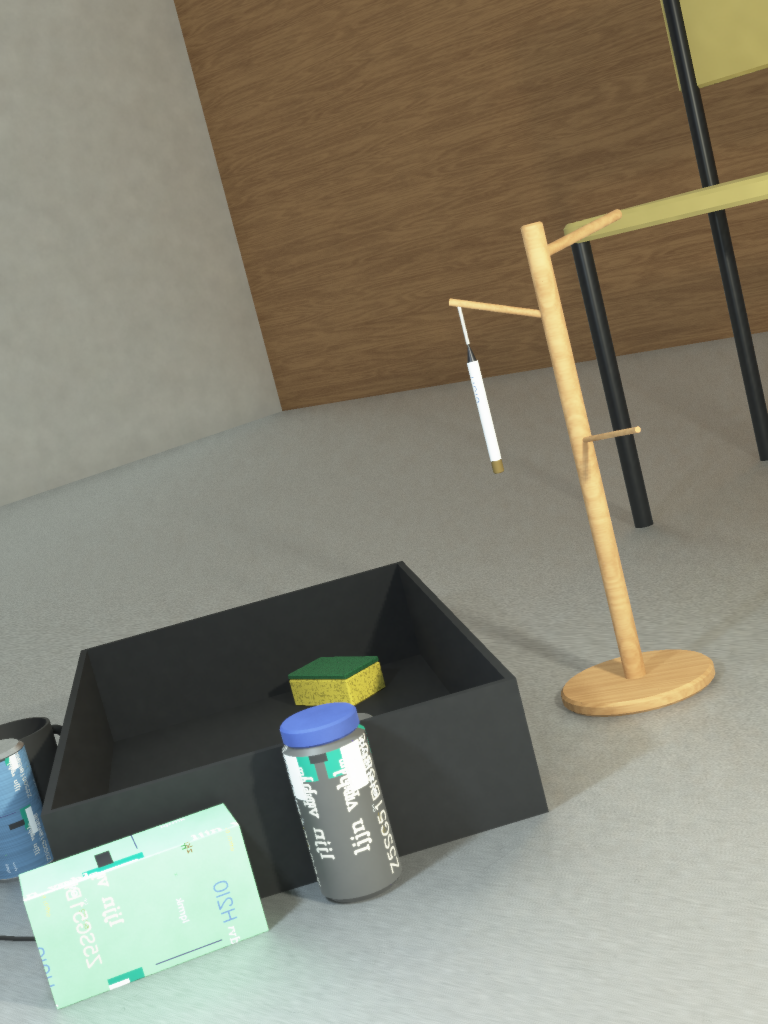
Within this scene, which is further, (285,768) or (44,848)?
(44,848)

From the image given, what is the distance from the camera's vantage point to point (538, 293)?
1442mm

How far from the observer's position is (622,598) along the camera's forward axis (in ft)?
4.88

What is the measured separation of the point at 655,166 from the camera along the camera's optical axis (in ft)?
14.59

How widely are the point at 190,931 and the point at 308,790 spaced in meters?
0.14

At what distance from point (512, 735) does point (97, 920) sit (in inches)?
14.34

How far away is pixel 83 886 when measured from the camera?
1.12 metres

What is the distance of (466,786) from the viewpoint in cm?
124.6

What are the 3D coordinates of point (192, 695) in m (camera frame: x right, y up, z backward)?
(-0.230, -0.221, -1.804)

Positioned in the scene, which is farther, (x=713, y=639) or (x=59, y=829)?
(x=713, y=639)

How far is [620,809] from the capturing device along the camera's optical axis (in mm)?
1227

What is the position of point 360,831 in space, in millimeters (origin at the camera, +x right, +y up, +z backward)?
(-18, -248, -1165)

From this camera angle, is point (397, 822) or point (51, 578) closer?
point (397, 822)

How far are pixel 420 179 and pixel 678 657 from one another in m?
3.76

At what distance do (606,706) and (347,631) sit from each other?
17.95 inches

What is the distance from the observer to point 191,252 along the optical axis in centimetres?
560.6

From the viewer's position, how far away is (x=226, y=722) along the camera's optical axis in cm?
175.8
